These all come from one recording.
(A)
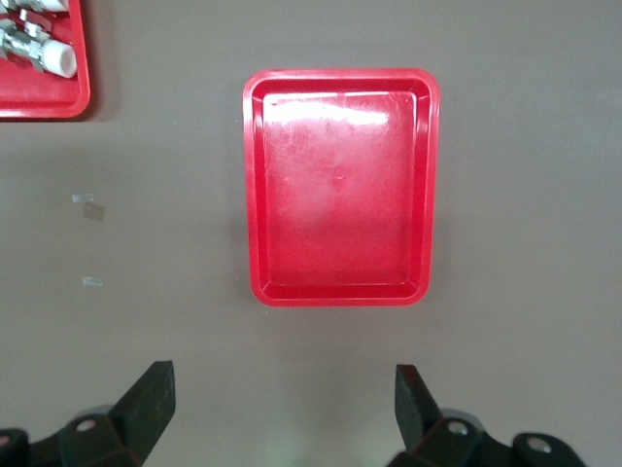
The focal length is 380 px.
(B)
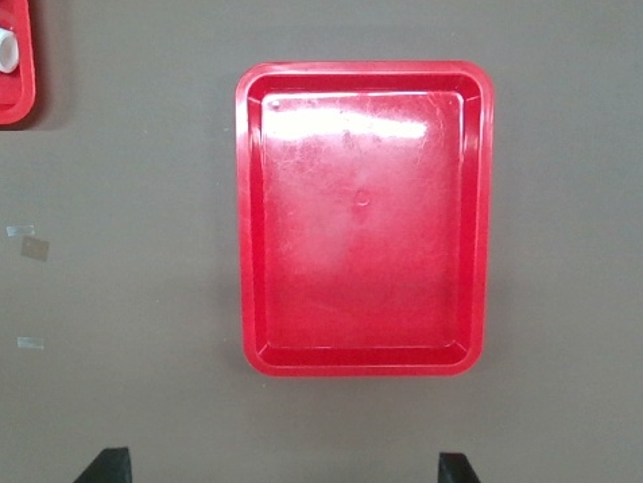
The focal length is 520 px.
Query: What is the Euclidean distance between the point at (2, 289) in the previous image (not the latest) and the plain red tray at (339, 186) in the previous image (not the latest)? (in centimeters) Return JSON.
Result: {"value_cm": 55.9}
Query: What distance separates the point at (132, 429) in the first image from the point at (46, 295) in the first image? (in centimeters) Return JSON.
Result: {"value_cm": 60.7}
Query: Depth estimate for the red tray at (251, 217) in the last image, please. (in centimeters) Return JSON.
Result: {"value_cm": 55.5}
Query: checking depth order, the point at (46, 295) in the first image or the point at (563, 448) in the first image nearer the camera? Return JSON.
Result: {"value": "point at (563, 448) in the first image"}
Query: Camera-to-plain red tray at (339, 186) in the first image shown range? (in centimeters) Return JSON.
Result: {"value_cm": 55.2}
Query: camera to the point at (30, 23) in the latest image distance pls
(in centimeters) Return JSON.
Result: {"value_cm": 54.2}
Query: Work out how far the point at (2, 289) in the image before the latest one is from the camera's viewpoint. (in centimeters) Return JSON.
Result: {"value_cm": 59.4}
